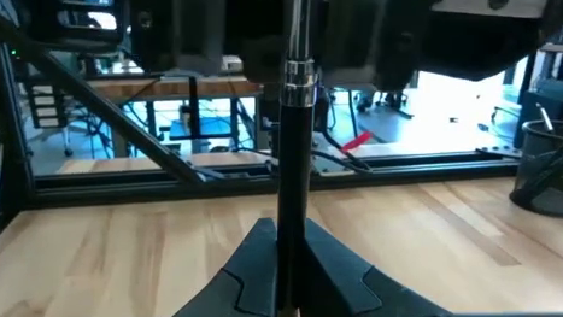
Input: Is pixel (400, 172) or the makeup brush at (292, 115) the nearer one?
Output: The makeup brush at (292, 115)
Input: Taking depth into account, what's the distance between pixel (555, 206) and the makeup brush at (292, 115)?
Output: Around 51.7 cm
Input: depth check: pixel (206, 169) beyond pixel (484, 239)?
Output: Yes
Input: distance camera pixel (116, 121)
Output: Around 46.2 cm
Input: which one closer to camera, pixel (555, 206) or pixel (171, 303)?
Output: Pixel (171, 303)
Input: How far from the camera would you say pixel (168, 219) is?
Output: Around 45.7 cm
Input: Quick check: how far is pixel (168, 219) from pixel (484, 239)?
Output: Around 35.4 cm
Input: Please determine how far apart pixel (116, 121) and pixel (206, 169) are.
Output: Around 13.4 cm
